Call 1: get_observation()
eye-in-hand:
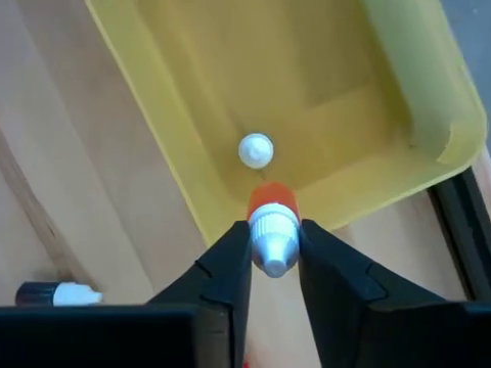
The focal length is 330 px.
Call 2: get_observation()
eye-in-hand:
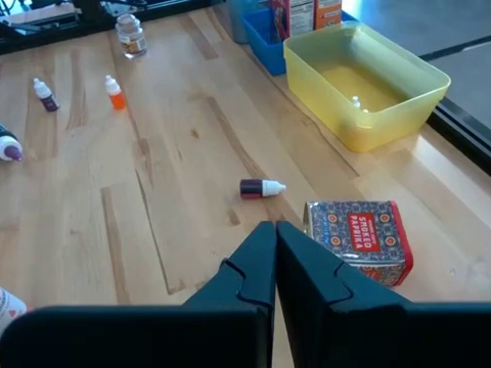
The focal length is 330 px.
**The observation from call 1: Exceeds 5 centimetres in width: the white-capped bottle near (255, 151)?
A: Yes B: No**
B: No

